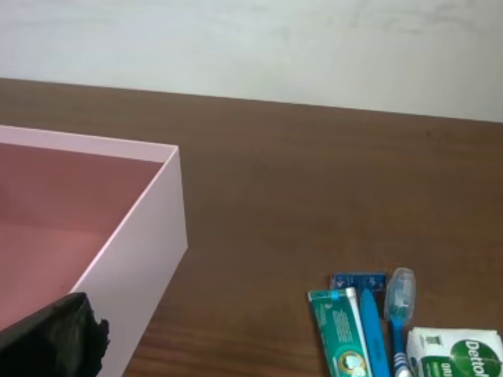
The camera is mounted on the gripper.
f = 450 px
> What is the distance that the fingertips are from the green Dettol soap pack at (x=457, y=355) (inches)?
I estimate 7.6 in.
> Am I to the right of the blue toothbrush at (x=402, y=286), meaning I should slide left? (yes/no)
No
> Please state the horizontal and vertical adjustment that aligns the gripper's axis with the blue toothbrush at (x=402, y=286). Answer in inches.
In gripper coordinates, pointing the fingers straight at the blue toothbrush at (x=402, y=286) calls for a shift of 2.4 in to the right and 5.5 in down.
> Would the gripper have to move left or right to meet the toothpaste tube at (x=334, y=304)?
The answer is right.
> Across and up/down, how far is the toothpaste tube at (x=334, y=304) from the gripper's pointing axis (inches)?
Aligning the claw with the toothpaste tube at (x=334, y=304) in the gripper's frame takes 0.6 in to the right and 5.9 in down.
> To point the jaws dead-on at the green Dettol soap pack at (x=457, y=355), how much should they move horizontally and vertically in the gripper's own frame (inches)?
It's 3.2 in to the right and 5.4 in down.
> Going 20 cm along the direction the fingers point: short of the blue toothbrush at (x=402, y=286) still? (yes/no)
No
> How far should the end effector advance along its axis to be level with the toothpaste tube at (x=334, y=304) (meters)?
That'd be 0.164 m.
